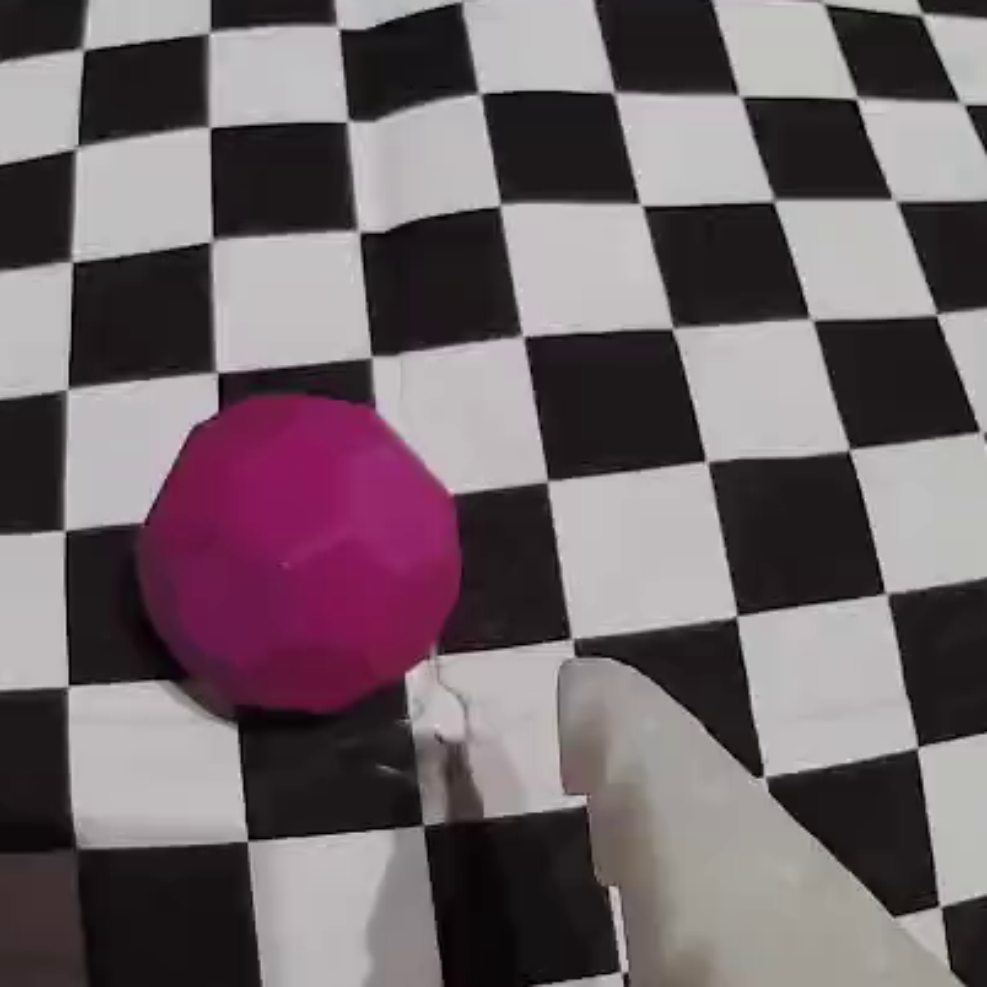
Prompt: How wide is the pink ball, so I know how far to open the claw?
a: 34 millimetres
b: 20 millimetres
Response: a

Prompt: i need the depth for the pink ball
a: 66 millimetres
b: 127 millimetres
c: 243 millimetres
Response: b

